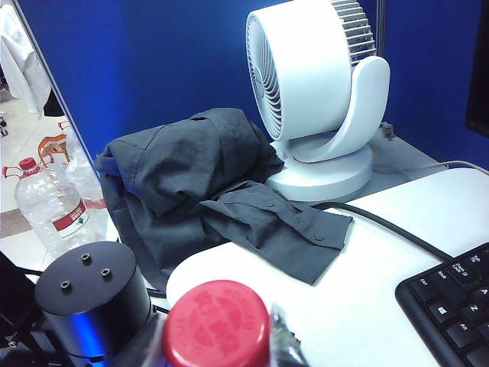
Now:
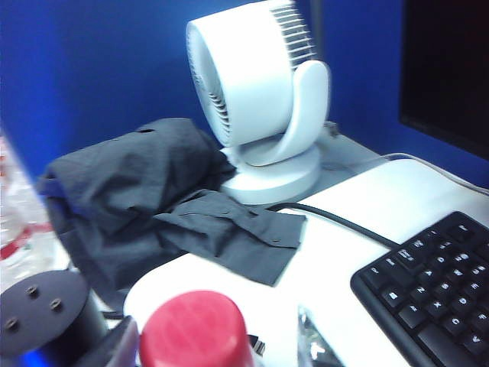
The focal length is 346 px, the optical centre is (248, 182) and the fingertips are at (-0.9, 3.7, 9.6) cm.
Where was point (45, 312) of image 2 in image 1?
[95, 279]
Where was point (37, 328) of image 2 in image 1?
[87, 293]
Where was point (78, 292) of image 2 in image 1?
[126, 264]
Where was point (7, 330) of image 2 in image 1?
[61, 291]
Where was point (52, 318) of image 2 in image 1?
[101, 285]
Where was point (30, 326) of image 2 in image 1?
[82, 290]
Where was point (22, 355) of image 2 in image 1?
[72, 316]
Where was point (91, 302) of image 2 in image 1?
[137, 276]
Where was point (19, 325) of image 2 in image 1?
[72, 288]
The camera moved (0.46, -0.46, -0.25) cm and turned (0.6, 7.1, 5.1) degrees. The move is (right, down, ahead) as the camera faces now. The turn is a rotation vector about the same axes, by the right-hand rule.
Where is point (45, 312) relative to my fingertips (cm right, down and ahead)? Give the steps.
Match in image 1: (95, 279)
Lens distortion: small
Without the rotation = (95, 279) rotated by (-0.6, -7.1, -5.1) degrees = (50, 305)
Parallax in y = 305 - 312 = -7 px, too small to triangulate
Depth ~ 20.1 cm
Right of the camera = (x - centre x) * depth / focal length = (45 - 248) * 20.1 / 346 = -11.8 cm
Down from the camera = (y - centre y) * depth / focal length = (312 - 182) * 20.1 / 346 = 7.6 cm
From the fingertips = (right, down, depth) - fingertips = (-11.8, 7.6, 20.1) - (-0.9, 3.7, 9.6) = (-10.9, 3.9, 10.5) cm
Between the fingers? no
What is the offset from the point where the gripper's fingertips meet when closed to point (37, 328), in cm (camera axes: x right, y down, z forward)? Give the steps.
Match in image 1: (87, 293)
Lens distortion: small
Without the rotation = (87, 293) rotated by (-0.6, -7.1, -5.1) degrees = (42, 322)
Parallax in y = 322 - 328 = -6 px, too small to triangulate
Depth ~ 19.2 cm
Right of the camera = (x - centre x) * depth / focal length = (37 - 248) * 19.2 / 346 = -11.7 cm
Down from the camera = (y - centre y) * depth / focal length = (328 - 182) * 19.2 / 346 = 8.1 cm
From the fingertips = (right, down, depth) - fingertips = (-11.7, 8.1, 19.2) - (-0.9, 3.7, 9.6) = (-10.8, 4.4, 9.6) cm
Between the fingers? no
